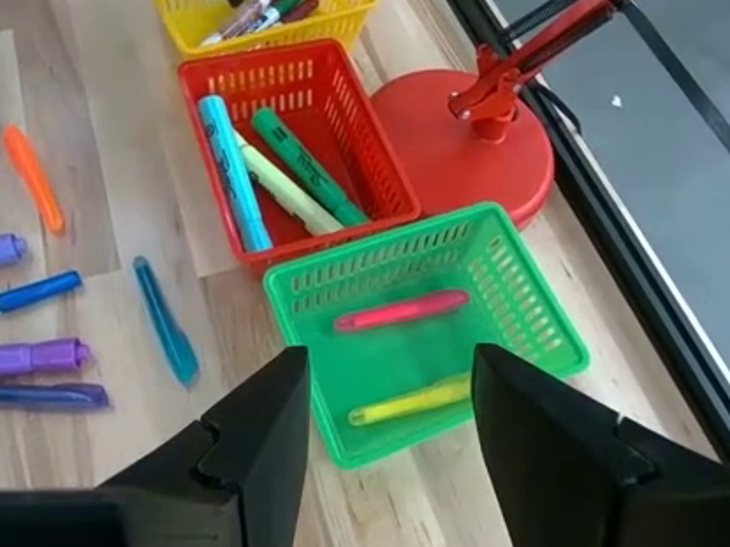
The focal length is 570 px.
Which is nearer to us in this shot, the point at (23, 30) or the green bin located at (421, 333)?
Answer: The green bin located at (421, 333).
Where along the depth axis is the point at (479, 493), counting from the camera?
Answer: Approx. 32.9 cm.
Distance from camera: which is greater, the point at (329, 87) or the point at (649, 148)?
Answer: The point at (649, 148).
